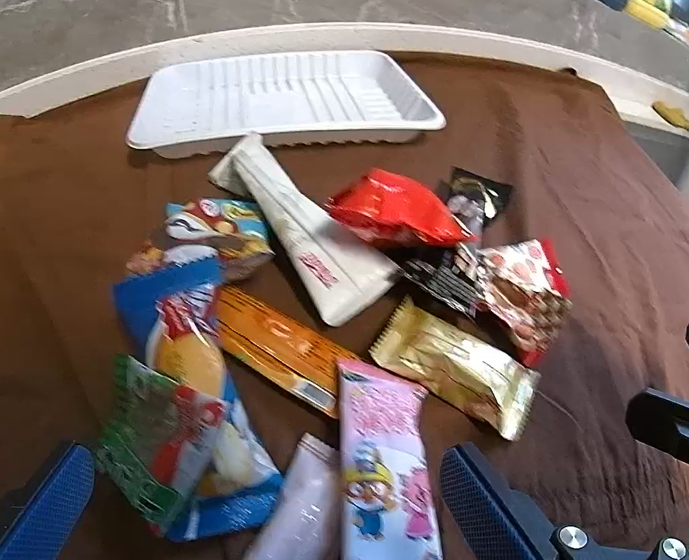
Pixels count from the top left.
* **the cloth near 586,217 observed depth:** 34.3 centimetres.
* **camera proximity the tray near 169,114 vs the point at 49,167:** The point at 49,167.
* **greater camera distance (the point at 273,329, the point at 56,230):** The point at 56,230.
